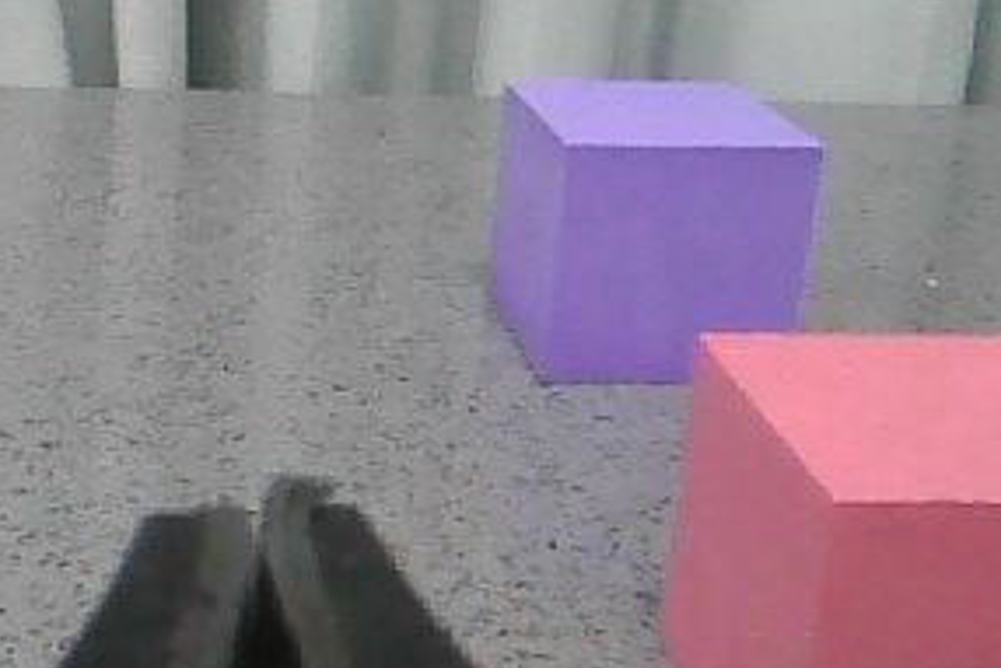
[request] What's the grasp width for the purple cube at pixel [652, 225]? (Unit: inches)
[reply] About 3.1 in.
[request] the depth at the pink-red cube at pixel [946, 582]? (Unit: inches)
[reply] About 9.4 in.
